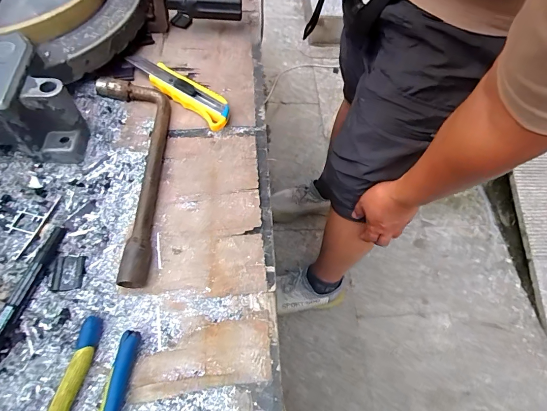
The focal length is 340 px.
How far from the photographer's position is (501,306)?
1073 mm

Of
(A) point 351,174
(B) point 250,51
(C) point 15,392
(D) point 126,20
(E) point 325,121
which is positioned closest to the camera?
(C) point 15,392

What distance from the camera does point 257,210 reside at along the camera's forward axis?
363mm

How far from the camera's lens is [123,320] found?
0.314 m

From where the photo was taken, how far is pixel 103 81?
0.410 metres

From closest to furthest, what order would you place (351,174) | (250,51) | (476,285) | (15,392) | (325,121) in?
(15,392)
(250,51)
(351,174)
(476,285)
(325,121)

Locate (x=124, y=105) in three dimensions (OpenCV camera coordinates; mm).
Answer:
(-178, -120, 419)

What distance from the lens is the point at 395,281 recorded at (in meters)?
1.068

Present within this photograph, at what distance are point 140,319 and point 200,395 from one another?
86mm

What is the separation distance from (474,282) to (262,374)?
1.053 metres

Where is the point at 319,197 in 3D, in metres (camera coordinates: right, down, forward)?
(0.148, -0.024, 1.083)

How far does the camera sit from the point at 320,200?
1.088 meters

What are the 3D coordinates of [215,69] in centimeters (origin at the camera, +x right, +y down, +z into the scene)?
(-7.9, -18.5, 47.1)

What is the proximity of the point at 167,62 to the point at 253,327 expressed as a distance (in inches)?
14.35

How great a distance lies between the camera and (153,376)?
11.30 inches

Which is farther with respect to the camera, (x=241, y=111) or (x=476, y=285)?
(x=476, y=285)

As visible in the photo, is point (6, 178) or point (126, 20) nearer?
point (6, 178)

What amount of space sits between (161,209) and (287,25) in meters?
1.617

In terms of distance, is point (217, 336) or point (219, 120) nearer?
point (217, 336)

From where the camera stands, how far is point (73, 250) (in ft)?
1.114

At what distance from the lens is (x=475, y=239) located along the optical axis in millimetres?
1167

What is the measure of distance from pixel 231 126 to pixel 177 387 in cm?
28.0

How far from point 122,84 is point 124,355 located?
29.9cm
